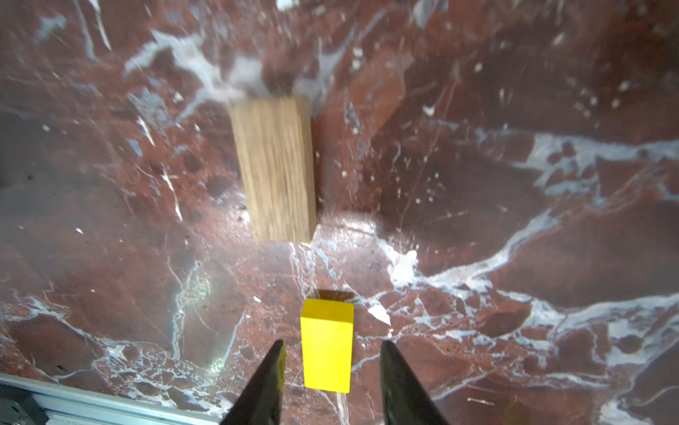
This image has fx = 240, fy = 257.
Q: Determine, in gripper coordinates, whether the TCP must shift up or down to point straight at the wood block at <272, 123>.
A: Up.
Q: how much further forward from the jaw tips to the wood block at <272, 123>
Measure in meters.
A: ~0.036 m.
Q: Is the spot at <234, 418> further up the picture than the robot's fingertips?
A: No.
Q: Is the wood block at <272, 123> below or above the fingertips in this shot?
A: Above.
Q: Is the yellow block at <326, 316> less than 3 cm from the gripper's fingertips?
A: No.
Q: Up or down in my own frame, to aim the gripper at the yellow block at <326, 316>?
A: Down.
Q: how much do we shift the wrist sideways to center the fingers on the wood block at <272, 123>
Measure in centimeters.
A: Left by 2.4 cm.
